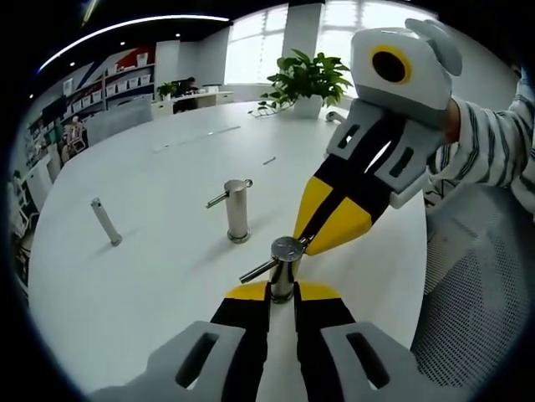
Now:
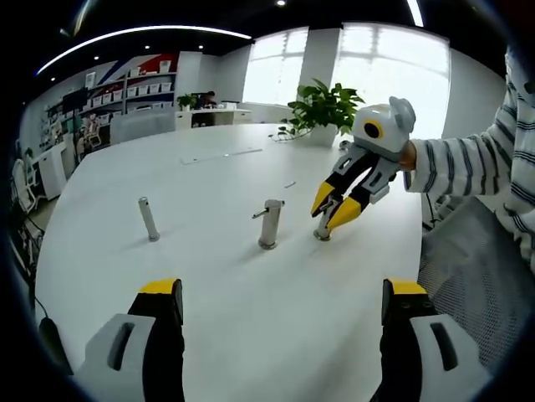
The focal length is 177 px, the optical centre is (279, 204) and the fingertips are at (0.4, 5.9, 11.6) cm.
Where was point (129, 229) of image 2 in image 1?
[95, 235]
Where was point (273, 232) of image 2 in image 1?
[243, 221]
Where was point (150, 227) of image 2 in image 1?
[109, 230]
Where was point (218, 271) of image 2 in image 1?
[178, 276]
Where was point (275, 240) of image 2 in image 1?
[247, 231]
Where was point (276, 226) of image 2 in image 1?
[244, 213]
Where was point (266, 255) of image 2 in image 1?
[235, 249]
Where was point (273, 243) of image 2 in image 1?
[245, 234]
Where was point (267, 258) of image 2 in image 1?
[235, 253]
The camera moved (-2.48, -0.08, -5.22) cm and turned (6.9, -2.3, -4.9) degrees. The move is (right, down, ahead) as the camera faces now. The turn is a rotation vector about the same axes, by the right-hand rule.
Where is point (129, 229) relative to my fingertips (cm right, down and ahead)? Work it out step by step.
Same point in image 1: (95, 235)
Lens distortion: too large to triangulate
Depth ≈ 20.1 cm
Right of the camera ≈ -23.7 cm
Down from the camera ≈ 3.9 cm
From the fingertips = (right, down, depth) - fingertips = (-23.7, 3.9, 20.1) - (0.4, 5.9, 11.6) = (-24.1, -2.0, 8.5) cm
Would the fingertips close on that exact spot? no
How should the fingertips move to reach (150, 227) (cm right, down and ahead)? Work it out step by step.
Same point in image 1: (109, 230)
Lens distortion: too large to triangulate
Depth ≈ 18.9 cm
Right of the camera ≈ -17.2 cm
Down from the camera ≈ 3.1 cm
From the fingertips = (right, down, depth) - fingertips = (-17.2, 3.1, 18.9) - (0.4, 5.9, 11.6) = (-17.6, -2.8, 7.3) cm
Would the fingertips close on that exact spot? no
